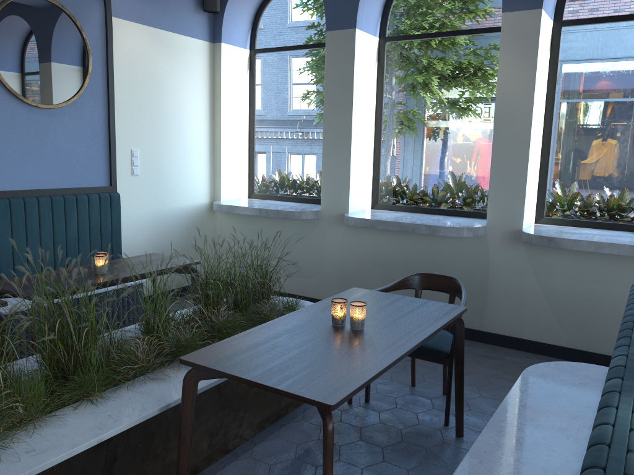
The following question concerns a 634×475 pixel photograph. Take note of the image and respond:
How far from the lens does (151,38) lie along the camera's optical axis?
517 cm

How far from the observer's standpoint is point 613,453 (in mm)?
1163

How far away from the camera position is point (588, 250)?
3886mm

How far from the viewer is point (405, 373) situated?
396 centimetres

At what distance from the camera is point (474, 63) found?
16.2ft

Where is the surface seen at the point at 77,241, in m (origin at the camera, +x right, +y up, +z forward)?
(-2.03, -0.03, 4.65)

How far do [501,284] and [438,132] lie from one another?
5.16 ft

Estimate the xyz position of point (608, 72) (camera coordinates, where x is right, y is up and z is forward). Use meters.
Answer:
(2.33, 1.32, 4.38)

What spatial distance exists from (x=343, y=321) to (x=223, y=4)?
14.4 ft

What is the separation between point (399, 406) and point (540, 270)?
1.75 m

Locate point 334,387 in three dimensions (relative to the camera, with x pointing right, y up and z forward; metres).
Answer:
(0.06, -0.52, 1.91)

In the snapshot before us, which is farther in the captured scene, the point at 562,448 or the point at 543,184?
the point at 543,184

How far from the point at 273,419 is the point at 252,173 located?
372cm

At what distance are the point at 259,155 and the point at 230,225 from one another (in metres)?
0.91

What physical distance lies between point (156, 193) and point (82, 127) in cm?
101

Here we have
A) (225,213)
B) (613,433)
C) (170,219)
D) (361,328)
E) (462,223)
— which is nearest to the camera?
(613,433)

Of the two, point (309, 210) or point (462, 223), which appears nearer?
point (462, 223)

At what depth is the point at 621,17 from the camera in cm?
428

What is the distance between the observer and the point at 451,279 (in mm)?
3551

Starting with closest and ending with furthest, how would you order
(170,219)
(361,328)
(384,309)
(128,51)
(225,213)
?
1. (361,328)
2. (384,309)
3. (128,51)
4. (170,219)
5. (225,213)

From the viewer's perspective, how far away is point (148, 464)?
2.36m

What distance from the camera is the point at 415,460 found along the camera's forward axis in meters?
2.84

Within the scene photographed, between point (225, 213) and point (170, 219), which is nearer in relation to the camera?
point (170, 219)
